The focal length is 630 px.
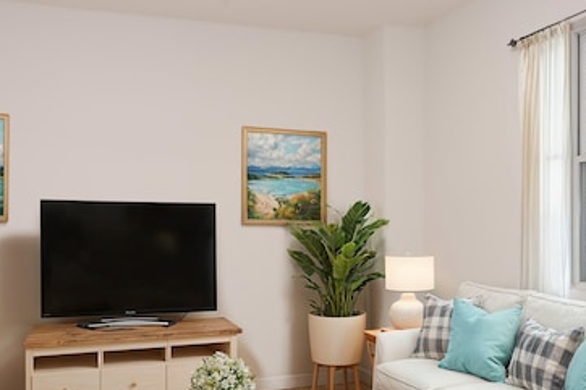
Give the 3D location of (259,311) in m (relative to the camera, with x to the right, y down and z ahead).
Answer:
(-0.26, 0.93, 4.96)

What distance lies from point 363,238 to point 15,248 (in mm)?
2513

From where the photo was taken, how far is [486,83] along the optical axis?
14.1 ft

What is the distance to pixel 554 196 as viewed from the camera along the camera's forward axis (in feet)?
11.9

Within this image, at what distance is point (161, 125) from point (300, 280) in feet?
5.42

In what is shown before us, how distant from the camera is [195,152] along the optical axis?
486cm

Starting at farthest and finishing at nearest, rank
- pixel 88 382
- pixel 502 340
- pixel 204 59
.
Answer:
pixel 204 59
pixel 88 382
pixel 502 340

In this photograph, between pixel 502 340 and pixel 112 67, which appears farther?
pixel 112 67

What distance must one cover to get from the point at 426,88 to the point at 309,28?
1051mm

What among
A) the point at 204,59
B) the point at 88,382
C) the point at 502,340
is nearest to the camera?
the point at 502,340

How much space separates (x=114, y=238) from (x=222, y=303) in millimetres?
1034

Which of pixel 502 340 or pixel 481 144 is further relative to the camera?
pixel 481 144

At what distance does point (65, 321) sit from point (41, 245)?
64 centimetres

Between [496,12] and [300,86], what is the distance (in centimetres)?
165

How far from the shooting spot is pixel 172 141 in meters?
4.81

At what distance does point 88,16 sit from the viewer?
4.66 m

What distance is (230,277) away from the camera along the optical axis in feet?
16.1

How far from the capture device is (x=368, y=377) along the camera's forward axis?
16.8 feet

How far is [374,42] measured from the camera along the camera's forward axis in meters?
5.17

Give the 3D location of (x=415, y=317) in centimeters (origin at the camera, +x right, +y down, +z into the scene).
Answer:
(82, 83, 416)

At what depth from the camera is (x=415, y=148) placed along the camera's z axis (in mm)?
5005

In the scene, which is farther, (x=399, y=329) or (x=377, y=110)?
(x=377, y=110)

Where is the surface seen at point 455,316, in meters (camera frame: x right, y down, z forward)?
(0.94, 0.70, 3.57)
